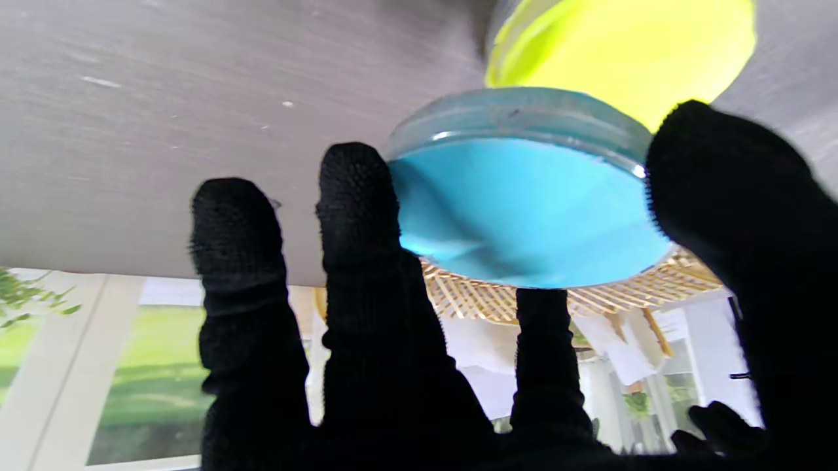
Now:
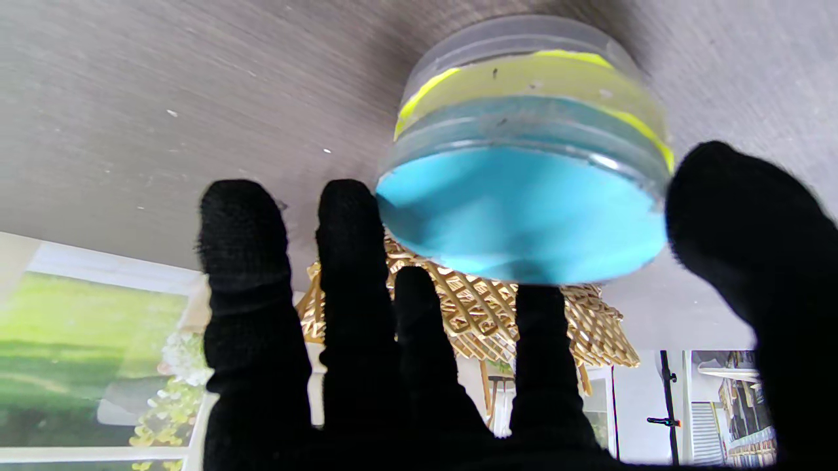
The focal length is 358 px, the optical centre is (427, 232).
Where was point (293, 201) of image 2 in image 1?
hidden
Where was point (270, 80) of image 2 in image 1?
[379, 45]
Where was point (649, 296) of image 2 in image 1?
hidden
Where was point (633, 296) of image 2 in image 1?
hidden
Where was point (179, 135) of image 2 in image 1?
[291, 124]
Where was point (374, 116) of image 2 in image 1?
[466, 61]
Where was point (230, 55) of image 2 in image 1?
[350, 27]
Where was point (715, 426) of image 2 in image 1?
hidden
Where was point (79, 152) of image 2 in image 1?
[203, 163]
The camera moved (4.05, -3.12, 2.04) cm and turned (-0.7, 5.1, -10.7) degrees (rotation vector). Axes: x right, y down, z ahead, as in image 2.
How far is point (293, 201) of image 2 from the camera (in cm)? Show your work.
In image 1: hidden, so can't triangulate
Depth ≈ 23.5 cm
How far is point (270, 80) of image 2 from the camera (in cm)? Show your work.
In image 1: (379, 45)
Lens distortion: small
Without the rotation = (379, 45) rotated by (0.7, -5.1, 10.7) degrees = (383, 28)
Parallax in x = 383 - 270 = 113 px
Pixels from centre = 383 - 427 = -44 px
Depth = (focal length × move right - pixels from centre × move ahead) / parallax = (358 × 4.05 - (-44) × 2.04) / 113 = (1449.9 - (-89.76)) / 113 = 1539.66 / 113 = 13.6 cm
